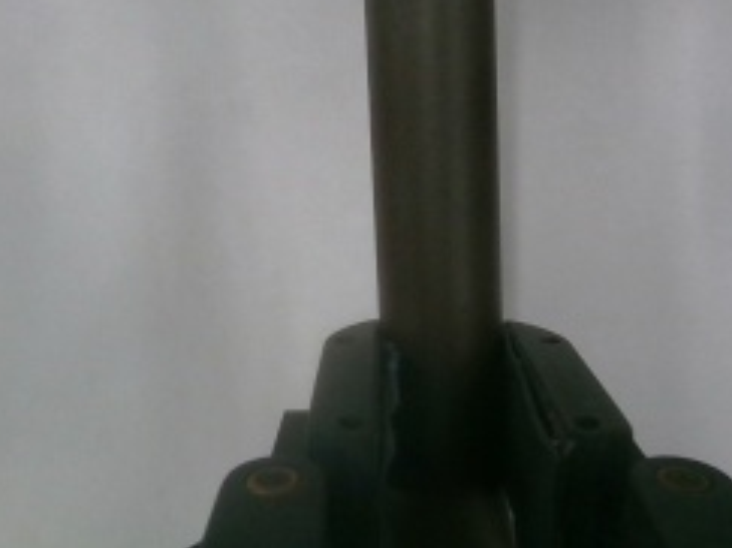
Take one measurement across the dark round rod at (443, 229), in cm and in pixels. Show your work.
Actual span ≈ 1.5 cm
Edge pixels: (378, 232), (498, 228)
Apparent span = sqrt((498 - 378)^2 + (232 - 228)^2) = 120 px
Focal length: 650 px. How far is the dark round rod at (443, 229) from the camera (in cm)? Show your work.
Distance from the camera = focal length * actual span / apparent span = 650 * 1.5 / 120 = 8.1 cm
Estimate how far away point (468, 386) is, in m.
0.08
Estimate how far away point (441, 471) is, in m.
0.08
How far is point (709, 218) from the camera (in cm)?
18.6
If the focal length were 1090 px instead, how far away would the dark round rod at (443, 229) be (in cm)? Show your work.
Distance from the camera = focal length * actual span / apparent span = 1090 * 1.5 / 120 = 13.6 cm
